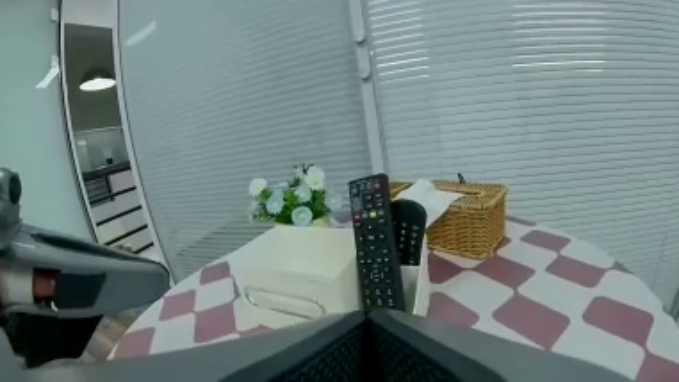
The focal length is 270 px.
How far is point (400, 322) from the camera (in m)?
0.094
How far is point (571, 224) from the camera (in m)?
0.657
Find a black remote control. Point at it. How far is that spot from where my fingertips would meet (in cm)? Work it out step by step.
Where the fingertips would meet: at (354, 309), depth ≈ 10.7 cm
Black remote control: at (410, 215), depth ≈ 29.1 cm
Ahead = object depth − fingertip depth = 29.1 − 10.7 = 18.4 cm
Right of the fingertips ≈ 5.0 cm
Down from the fingertips ≈ -1.7 cm
Distance = √(ahead² + right² + down²) = √(18.4² + 5.0² + (-1.7)²) = 19.1 cm
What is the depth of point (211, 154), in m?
0.865
